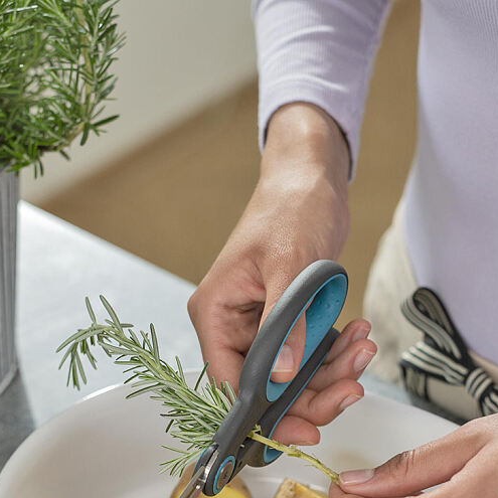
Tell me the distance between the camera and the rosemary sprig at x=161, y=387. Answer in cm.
71.3 cm
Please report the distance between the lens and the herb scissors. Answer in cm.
67.0 cm
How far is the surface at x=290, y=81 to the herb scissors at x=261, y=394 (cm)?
25.7 cm
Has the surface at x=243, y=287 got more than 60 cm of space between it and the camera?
yes
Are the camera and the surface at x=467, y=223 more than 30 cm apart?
yes
